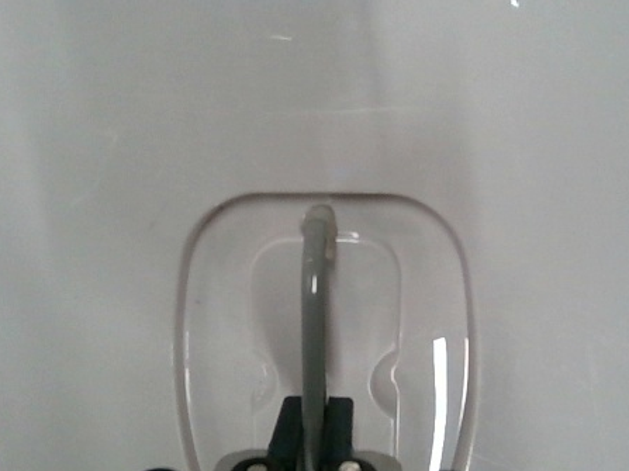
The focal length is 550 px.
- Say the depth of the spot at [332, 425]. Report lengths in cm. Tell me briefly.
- Depth: 14.2 centimeters.
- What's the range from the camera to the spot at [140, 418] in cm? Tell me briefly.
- Maybe 18.3 centimeters.
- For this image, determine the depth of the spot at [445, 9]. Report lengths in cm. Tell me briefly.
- Around 15.1 centimeters.
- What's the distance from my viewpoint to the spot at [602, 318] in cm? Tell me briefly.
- It's about 16.3 centimeters away.
